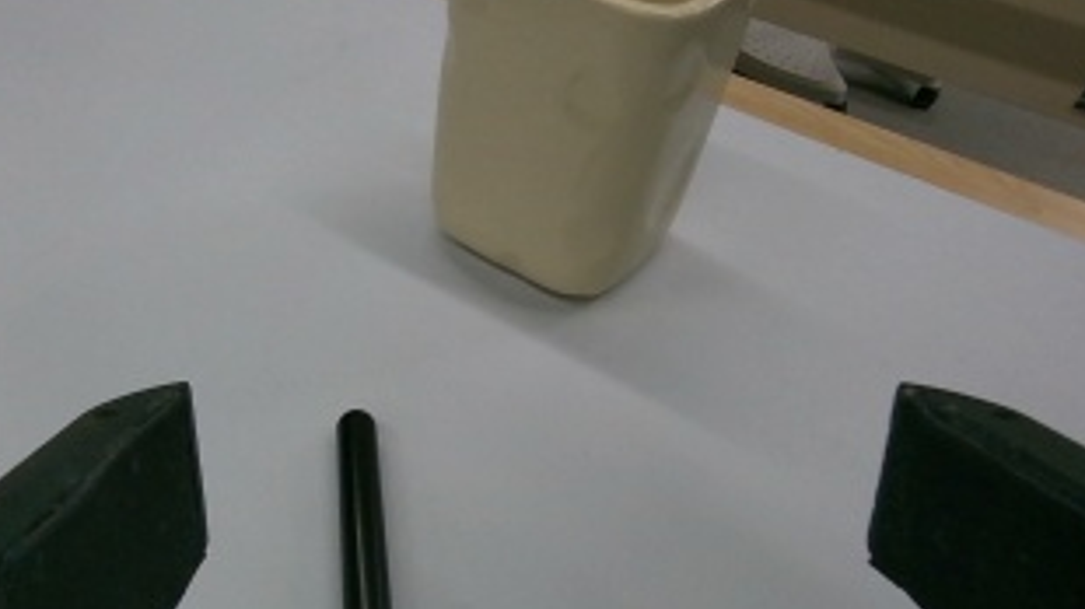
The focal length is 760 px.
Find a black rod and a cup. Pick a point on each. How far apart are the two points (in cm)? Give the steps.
Black rod: pixel (362, 533), depth ≈ 19.2 cm
Cup: pixel (596, 29), depth ≈ 20.6 cm
Offset in the image plane ≈ 14.7 cm
Depth offset = 20.6 − 19.2 = 1.4 cm
Straight-line distance = √(offset in the image plane² + depth offset²) = √(14.7² + 1.4²) = 14.8 cm
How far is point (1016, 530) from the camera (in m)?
0.063
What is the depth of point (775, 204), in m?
0.339
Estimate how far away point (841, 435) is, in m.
0.243
